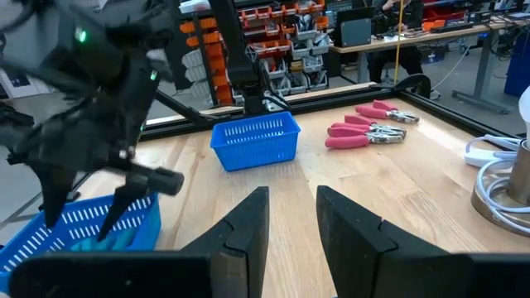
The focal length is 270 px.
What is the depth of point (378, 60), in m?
2.458
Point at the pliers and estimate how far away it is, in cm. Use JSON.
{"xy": [382, 111], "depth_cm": 57.3}
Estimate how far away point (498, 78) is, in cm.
300.5
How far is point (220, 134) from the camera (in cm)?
52.0
